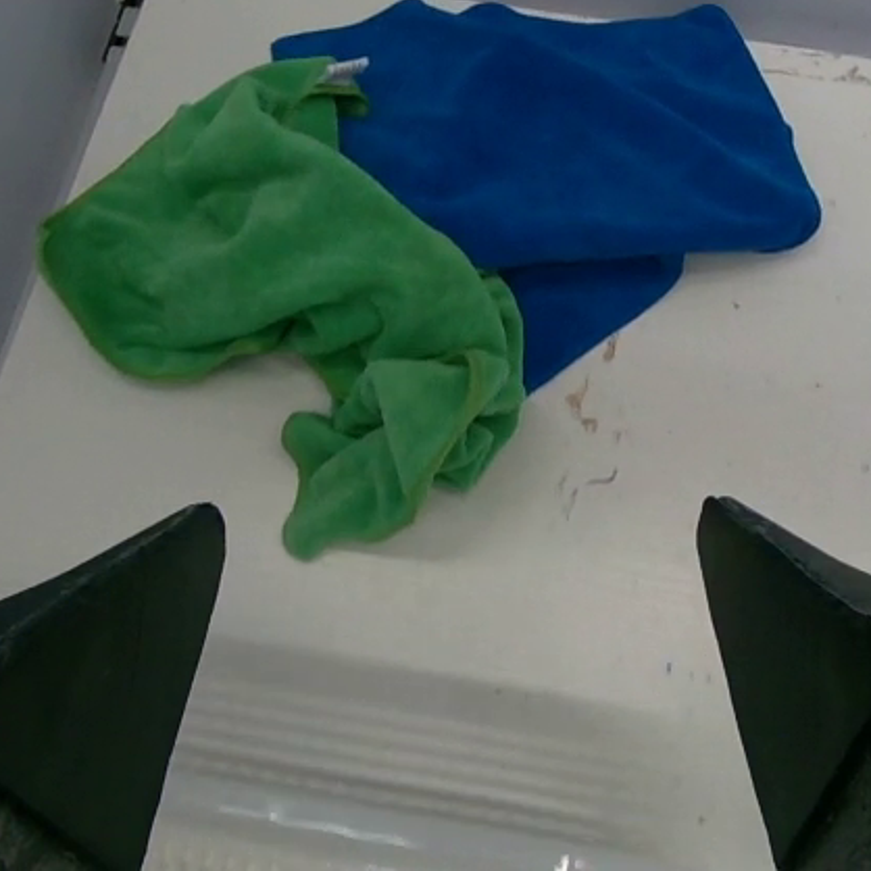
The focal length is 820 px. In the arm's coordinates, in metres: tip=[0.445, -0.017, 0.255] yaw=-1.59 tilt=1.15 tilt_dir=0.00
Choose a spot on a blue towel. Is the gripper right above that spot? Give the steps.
Blue towel: at (580, 153)
Spot straight below the gripper: (507, 588)
Gap right in the picture ≈ 0.038 m
Gap up in the picture ≈ 0.212 m
Picture right, in the arm's axes = (cos(yaw), sin(yaw)) = (cos(-1.59), sin(-1.59)) = (-0.019, -1.000)
Picture up, in the arm's axes = (-sin(yaw), cos(yaw)) = (1.000, -0.019)
Move = gap right · picture right + gap up · picture up = 0.038 · (-0.019, -1.000) + 0.212 · (1.000, -0.019) = (0.211, -0.042) m
Target = tip + move = (0.445, -0.017) + (0.211, -0.042) = (0.656, -0.059) m
Distance to move = √(0.211² + (-0.042)²) = 0.215 m
Lined up (within 0.02 m)? 0.215 ≥ 0.02, so no
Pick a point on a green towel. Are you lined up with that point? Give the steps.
Green towel: at (236, 240)
Spot straight below the gripper: (507, 588)
Gap right in the picture ≈ -0.117 m
Gap up in the picture ≈ 0.144 m
Picture right, in the arm's axes = (cos(yaw), sin(yaw)) = (cos(-1.59), sin(-1.59)) = (-0.019, -1.000)
Picture up, in the arm's axes = (-sin(yaw), cos(yaw)) = (1.000, -0.019)
Move = gap right · picture right + gap up · picture up = -0.117 · (-0.019, -1.000) + 0.144 · (1.000, -0.019) = (0.146, 0.114) m
Target = tip + move = (0.445, -0.017) + (0.146, 0.114) = (0.591, 0.097) m
Distance to move = √(0.146² + 0.114²) = 0.185 m
Lined up (within 0.02 m)? 0.185 ≥ 0.02, so no
